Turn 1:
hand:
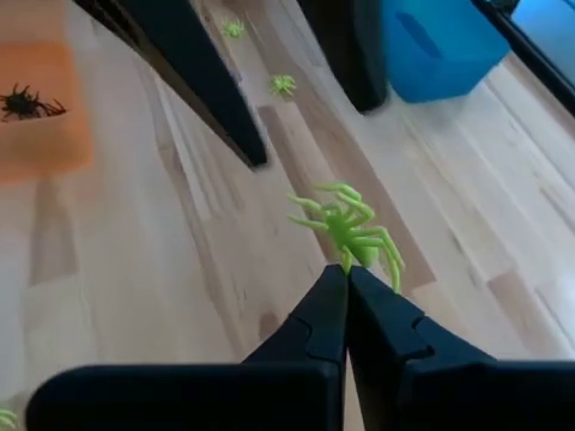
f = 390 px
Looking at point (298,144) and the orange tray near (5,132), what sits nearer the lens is the orange tray near (5,132).
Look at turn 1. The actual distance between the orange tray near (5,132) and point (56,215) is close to 7 cm.
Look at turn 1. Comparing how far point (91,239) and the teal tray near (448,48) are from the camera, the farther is the teal tray near (448,48).
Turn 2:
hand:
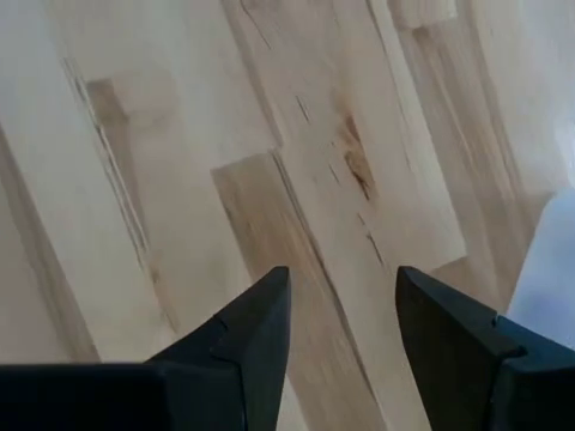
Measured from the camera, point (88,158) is 21 cm away.
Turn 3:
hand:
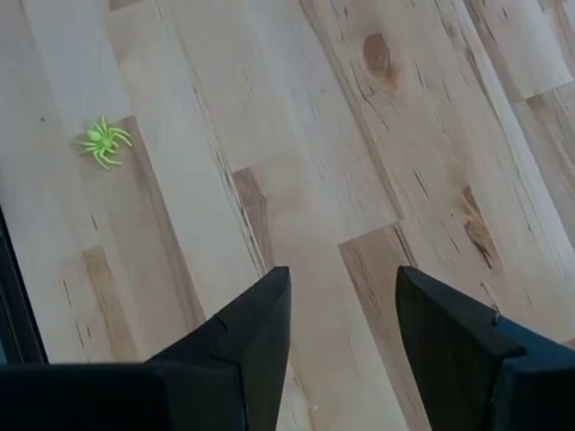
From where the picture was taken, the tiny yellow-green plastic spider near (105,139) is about 25 cm away.
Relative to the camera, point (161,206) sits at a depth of 24 cm.
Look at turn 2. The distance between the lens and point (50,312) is 21 cm.
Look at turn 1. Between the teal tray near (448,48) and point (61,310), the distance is 52 cm.
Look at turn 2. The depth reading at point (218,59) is 22 cm.
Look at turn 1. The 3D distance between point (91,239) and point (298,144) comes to 20 cm.
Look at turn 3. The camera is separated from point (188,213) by 24 cm.
